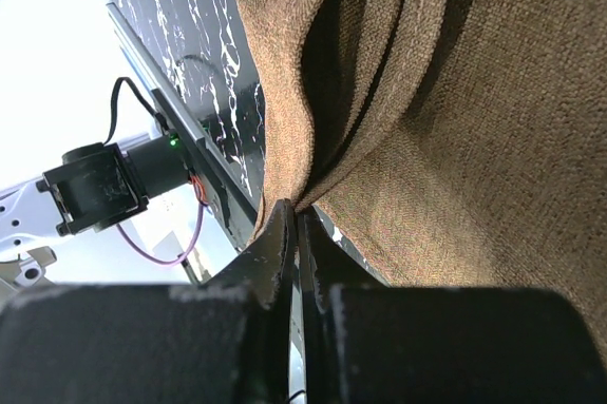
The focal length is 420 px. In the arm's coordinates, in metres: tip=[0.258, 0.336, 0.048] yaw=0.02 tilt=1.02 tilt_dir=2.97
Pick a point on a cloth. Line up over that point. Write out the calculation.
Cloth: pixel (441, 42)
Going straight down, the gripper lands at: (353, 181)
Gap right in the picture ≈ 0.027 m
Gap up in the picture ≈ 0.067 m
Picture right, in the arm's axes = (cos(yaw), sin(yaw)) = (cos(0.02), sin(0.02)) = (1.000, 0.020)
Picture up, in the arm's axes = (-sin(yaw), cos(yaw)) = (-0.020, 1.000)
Move = gap right × picture right + gap up × picture up = 0.027 × (1.000, 0.020) + 0.067 × (-0.020, 1.000) = (0.026, 0.068) m
Goal = tip + move = (0.258, 0.336) + (0.026, 0.068) = (0.284, 0.404) m
Length of the move = √(0.026² + 0.068²) = 0.073 m
Lined up to begin with (within 0.02 m)? 0.073 ≥ 0.02, so no
